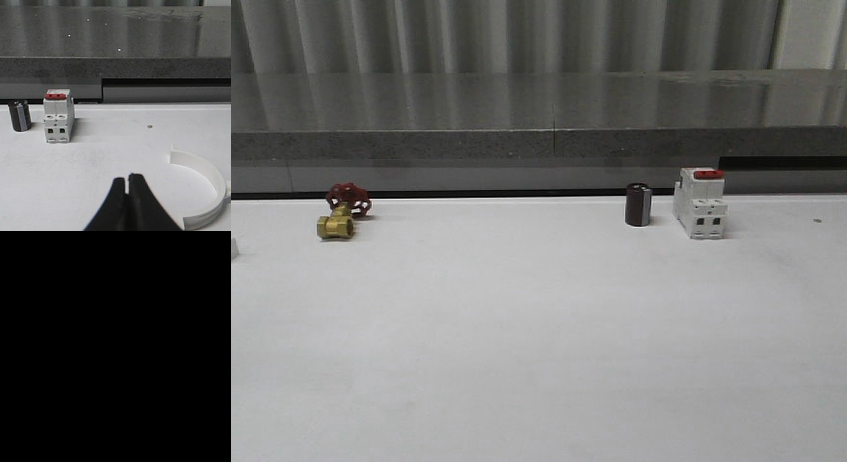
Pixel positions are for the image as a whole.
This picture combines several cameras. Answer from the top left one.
How far does the hand need to go straight ahead to be even with the dark cylinder at (19,116) in m?
0.352
How far is the dark cylinder at (19,116) displaced sideways from the gripper fingers in m? Positive means right.
-0.176
How far is the red switch at (58,116) beyond where the jaws currently end, along the gripper axis in m?
0.318
Is the gripper currently to the right of the red switch at (58,116), so that it must move left? (yes/no)
yes
